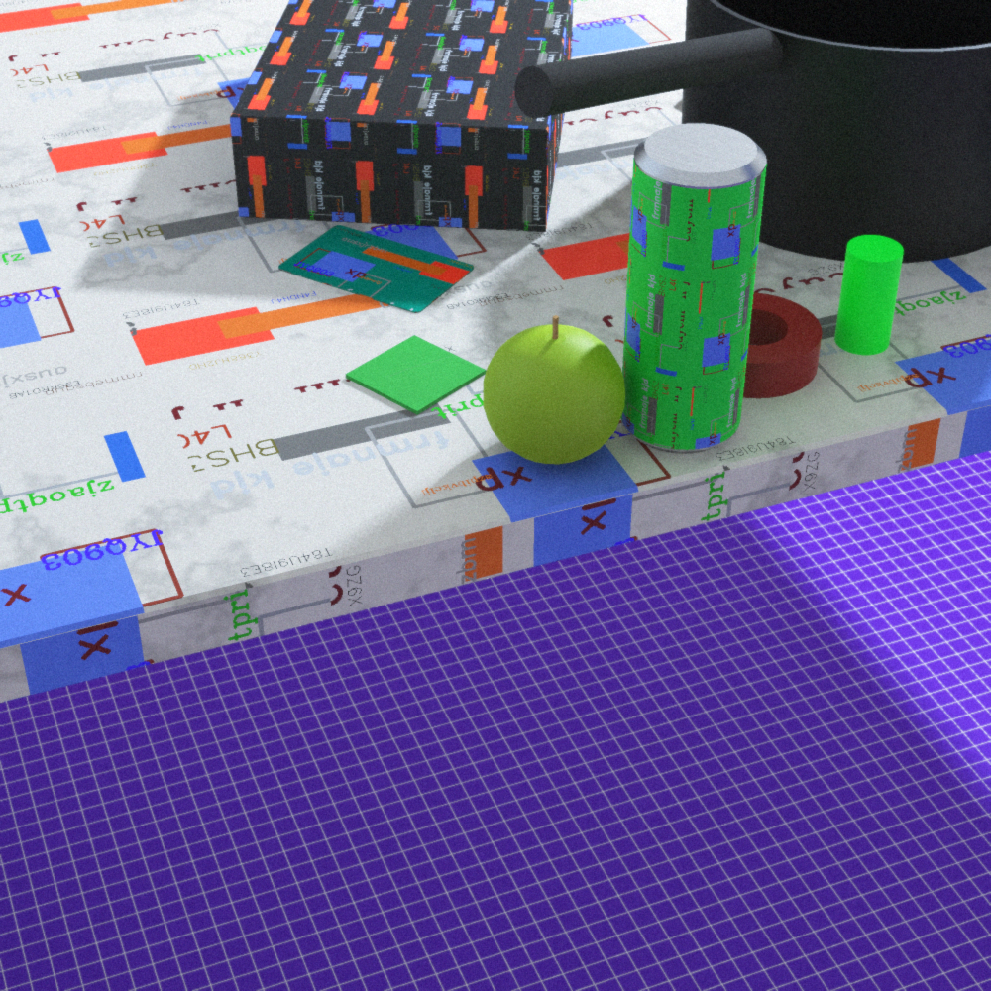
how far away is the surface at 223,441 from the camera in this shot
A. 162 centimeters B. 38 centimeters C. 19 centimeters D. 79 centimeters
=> D
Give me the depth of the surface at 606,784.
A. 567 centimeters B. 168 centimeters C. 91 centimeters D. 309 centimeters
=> B
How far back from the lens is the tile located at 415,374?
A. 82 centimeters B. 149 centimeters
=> A
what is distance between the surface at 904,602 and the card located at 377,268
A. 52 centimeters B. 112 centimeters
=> B
